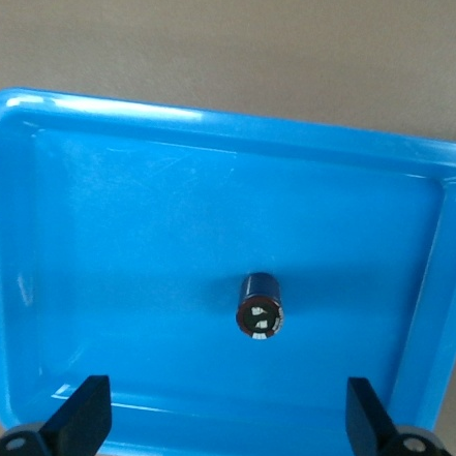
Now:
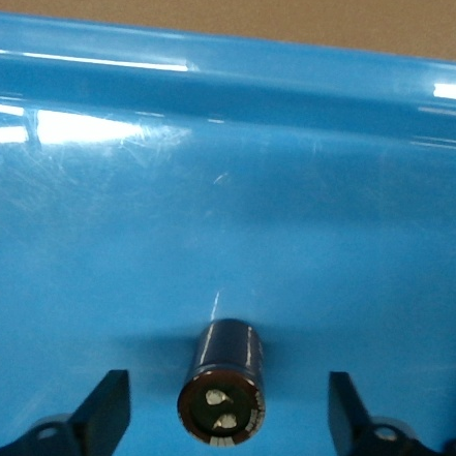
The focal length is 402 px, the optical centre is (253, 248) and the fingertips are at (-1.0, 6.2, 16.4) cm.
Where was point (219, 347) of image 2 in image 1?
[257, 286]
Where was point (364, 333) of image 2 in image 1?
[342, 277]
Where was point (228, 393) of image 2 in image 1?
[264, 308]
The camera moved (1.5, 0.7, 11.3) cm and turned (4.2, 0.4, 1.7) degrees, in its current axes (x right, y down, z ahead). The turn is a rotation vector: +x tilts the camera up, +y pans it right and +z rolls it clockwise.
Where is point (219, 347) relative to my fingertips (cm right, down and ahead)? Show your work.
Match in image 1: (257, 286)
Lens distortion: small
With the camera's turn undone = (257, 286) rotated by (-4.2, -0.4, -1.7) degrees = (256, 316)
Shift in x = 256 − 219 = 37 px
Pixels from centre = 256 − 253 = 3 px
Depth = (focal length × move right − pixels from centre × move ahead) / shift = (402 × 1.5 − 3 × 11.3) / 37 = (603 − 33.9) / 37 = 569.1 / 37 = 15.4 cm
Right of the camera = (x − centre x) × depth / focal length = (219 − 253) × 15.4 / 402 = -1.3 cm
Down from the camera = (y − centre y) × depth / focal length = (347 − 248) × 15.4 / 402 = 3.8 cm
From the fingertips = (right, down, depth) − fingertips = (-1.3, 3.8, 15.4) − (-1.0, 6.2, 16.4) = (-0.3, -2.4, -1.0) cm
Between the fingers? no
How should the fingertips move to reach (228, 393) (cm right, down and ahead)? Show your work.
Match in image 1: (264, 308)
Lens distortion: small
With the camera's turn undone = (264, 308) rotated by (-4.2, -0.4, -1.7) degrees = (264, 338)
Shift in y = 338 − 393 = -55 px
Pixels from centre = 338 − 248 = 90 px
Depth = (focal length × move down − pixels from centre × move ahead) / shift = (402 × 0.7 − 90 × 11.3) / (-55) = (281.4 − 1017) / (-55) = -735.6 / (-55) = 13.4 cm
Right of the camera = (x − centre x) × depth / focal length = (228 − 253) × 13.4 / 402 = -0.8 cm
Down from the camera = (y − centre y) × depth / focal length = (393 − 248) × 13.4 / 402 = 4.8 cm
From the fingertips = (right, down, depth) − fingertips = (-0.8, 4.8, 13.4) − (-1.0, 6.2, 16.4) = (0.2, -1.4, -3.0) cm
Between the fingers? maybe
